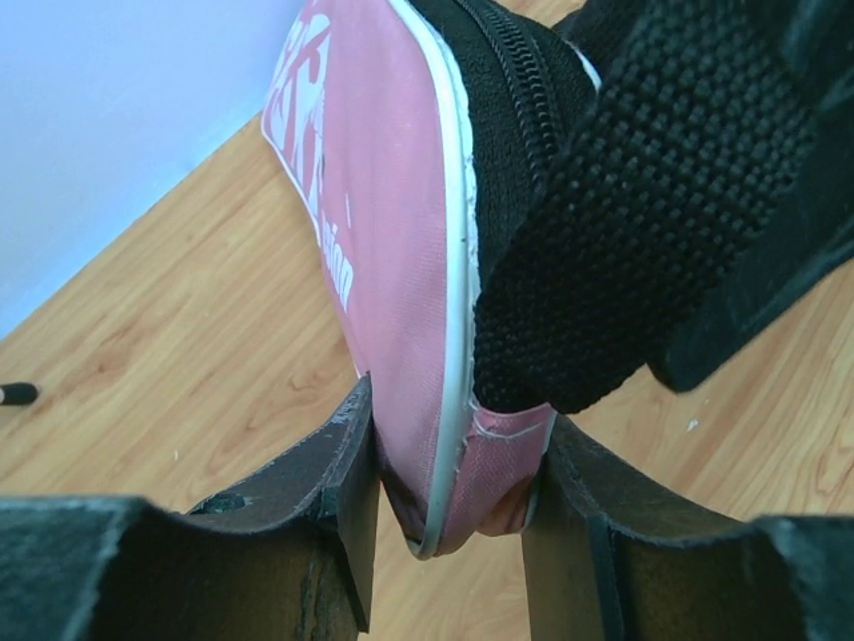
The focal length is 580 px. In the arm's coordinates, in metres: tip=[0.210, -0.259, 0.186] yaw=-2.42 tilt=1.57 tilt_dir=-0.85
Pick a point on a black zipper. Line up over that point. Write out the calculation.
Black zipper: pixel (515, 47)
Going straight down, the gripper lands at: (574, 574)
Error right in the image ~ 0.036 m (as if seen from straight overhead; perspective puts the point's pixel left of the landing spot)
Error up in the image ~ 0.007 m
Image right, in the arm's axes = (cos(yaw), sin(yaw)) = (cos(-2.42), sin(-2.42)) = (-0.751, -0.661)
Image up, in the arm's axes = (-sin(yaw), cos(yaw)) = (0.661, -0.751)
Move = error right * image right + error up * image up = 0.036 * (-0.751, -0.661) + 0.007 * (0.661, -0.751) = (-0.022, -0.029) m
Target = tip + move = (0.210, -0.259) + (-0.022, -0.029) = (0.188, -0.288) m
Length of the move = sqrt((-0.022)**2 + (-0.029)**2) = 0.036 m
Lined up before moving (within 0.02 m)? 0.036 >= 0.02, so no
